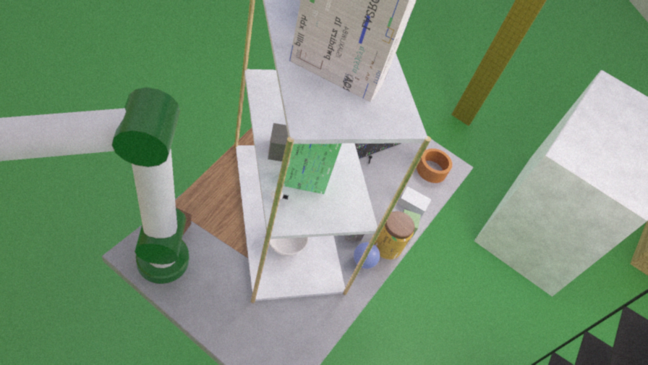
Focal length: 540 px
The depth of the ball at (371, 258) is 1.3 meters.
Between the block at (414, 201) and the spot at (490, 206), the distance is 1.4 meters.
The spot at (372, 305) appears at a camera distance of 2.3 meters.
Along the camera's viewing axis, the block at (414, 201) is 1.5 meters out.
